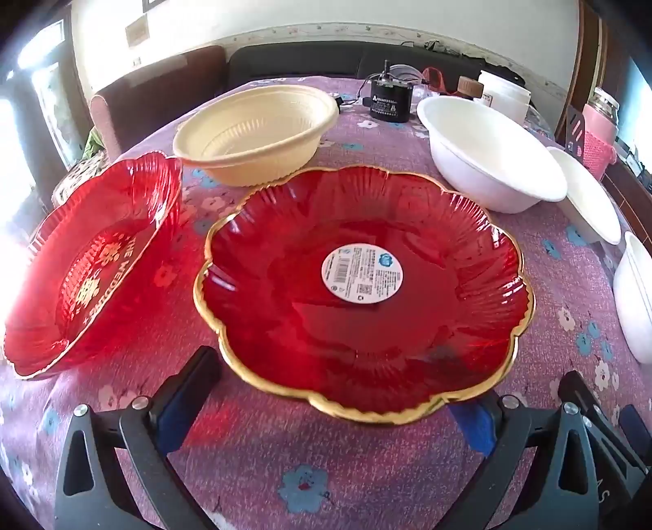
Measured from the camera, the closer of pixel 398,166 and pixel 201,223 is pixel 201,223.
From where the picture was taken, pixel 521,370 is about 3.9 inches away.
The camera's distance to pixel 234,179 is greater than its distance to pixel 474,221 by 2.1 inches.
Pixel 474,221 and pixel 234,179 sit about 6.4 inches from each other.
Straight-line distance, pixel 322,454 to pixel 201,223: 6.1 inches.
In this image, the depth of pixel 127,359 is roughly 4.0 inches.
